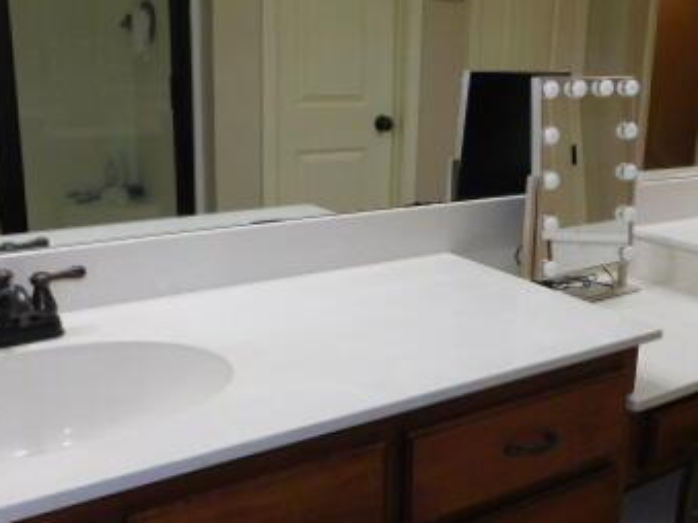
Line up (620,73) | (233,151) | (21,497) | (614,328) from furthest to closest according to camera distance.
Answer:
(620,73)
(233,151)
(614,328)
(21,497)

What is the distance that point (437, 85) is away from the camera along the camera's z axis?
1.73 meters

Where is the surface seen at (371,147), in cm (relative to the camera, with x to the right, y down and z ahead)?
(5, -23, 170)

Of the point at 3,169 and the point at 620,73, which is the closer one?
the point at 3,169

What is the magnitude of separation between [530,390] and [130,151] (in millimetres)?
795

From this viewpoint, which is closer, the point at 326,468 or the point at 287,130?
the point at 326,468

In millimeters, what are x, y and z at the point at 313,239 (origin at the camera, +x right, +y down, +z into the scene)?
(-65, -41, 1620)

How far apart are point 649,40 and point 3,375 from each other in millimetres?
1622

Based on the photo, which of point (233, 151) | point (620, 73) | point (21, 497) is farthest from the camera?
point (620, 73)

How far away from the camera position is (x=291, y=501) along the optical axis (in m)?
1.03

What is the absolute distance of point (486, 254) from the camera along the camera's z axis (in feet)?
6.04

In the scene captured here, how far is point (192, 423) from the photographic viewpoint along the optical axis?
100cm

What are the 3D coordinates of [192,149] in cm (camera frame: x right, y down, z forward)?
(-28, -20, 153)

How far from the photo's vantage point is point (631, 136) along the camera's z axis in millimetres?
1846

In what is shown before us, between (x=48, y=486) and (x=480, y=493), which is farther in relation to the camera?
(x=480, y=493)

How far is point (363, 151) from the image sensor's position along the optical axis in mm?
1687

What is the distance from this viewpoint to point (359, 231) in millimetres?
1665

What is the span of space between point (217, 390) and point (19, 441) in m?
0.30

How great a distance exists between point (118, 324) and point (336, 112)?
1.93 ft

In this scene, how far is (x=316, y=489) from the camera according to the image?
1.04m

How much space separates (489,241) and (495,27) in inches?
18.2

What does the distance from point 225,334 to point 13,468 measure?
44cm

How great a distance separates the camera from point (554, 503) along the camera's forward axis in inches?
51.1
